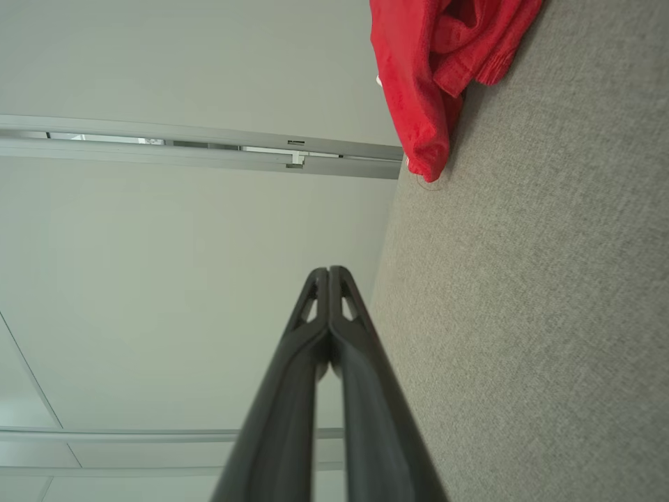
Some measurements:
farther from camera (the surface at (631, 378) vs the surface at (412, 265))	surface at (412, 265)
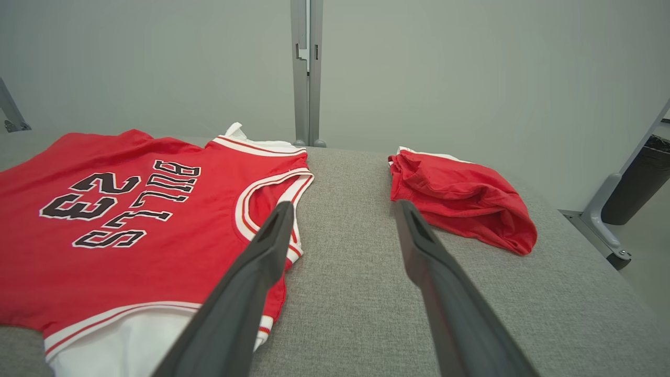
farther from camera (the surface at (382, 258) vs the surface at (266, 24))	surface at (266, 24)
